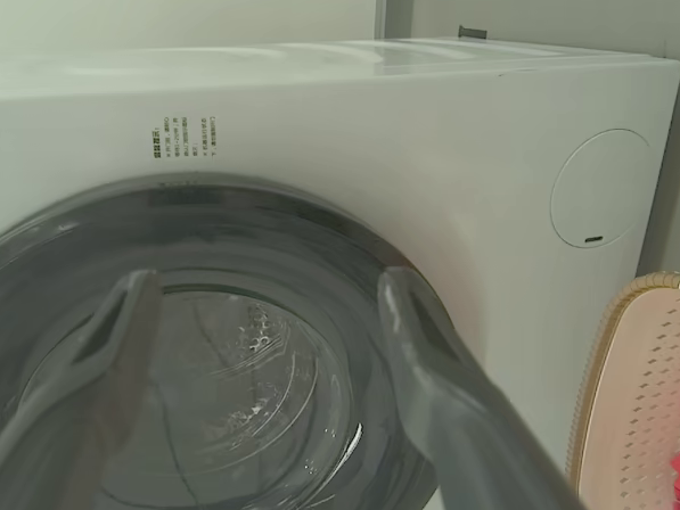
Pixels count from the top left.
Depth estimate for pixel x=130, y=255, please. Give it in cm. 38.6
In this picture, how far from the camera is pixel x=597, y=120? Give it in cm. 47.2
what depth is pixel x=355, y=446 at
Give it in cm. 52.5
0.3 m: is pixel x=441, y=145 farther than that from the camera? Yes
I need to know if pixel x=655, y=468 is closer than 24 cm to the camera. No
